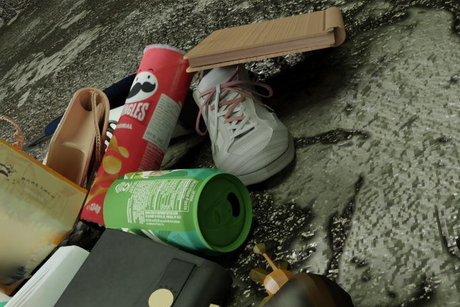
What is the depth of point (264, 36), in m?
0.71
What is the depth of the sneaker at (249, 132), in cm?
69.1
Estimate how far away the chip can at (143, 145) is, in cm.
72.1
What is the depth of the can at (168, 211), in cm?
60.6
